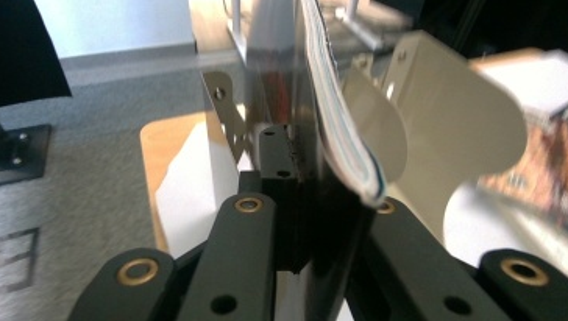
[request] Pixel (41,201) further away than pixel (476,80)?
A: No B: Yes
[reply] B
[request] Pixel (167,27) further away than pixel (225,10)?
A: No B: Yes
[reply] A
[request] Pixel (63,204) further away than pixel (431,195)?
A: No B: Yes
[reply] B
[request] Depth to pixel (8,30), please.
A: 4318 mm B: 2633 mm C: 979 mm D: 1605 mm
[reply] C
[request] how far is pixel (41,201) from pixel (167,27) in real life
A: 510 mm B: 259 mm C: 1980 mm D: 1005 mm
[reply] D
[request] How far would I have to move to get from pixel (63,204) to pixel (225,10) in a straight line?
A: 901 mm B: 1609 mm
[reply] B
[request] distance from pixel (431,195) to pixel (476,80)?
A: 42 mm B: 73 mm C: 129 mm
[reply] C
